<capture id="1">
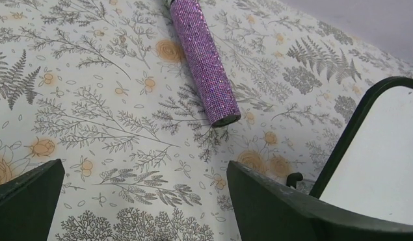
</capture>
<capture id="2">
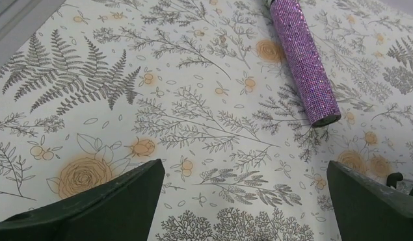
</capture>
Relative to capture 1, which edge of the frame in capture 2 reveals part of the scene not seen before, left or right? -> left
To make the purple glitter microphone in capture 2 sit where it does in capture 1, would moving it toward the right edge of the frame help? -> no
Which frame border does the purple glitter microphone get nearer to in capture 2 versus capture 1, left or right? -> right
